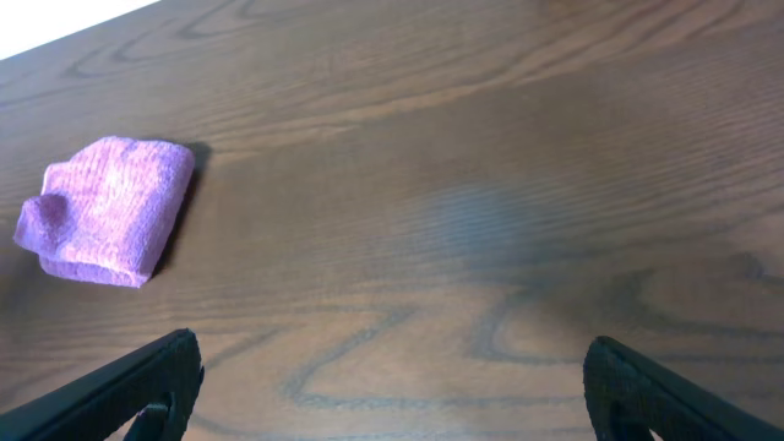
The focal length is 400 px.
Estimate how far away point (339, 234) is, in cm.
33.5
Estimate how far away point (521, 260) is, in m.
0.285
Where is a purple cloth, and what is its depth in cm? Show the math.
Pixel: (96, 224)
Edges: (75, 280), (125, 139)
Apparent size = √((125 − 75)² + (280 − 139)²) = 150 px
Physical size ≈ 14.5 cm
Distance = focal length × physical size / apparent size = 400 × 14.5 / 150 = 38.7 cm
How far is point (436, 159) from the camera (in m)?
0.341
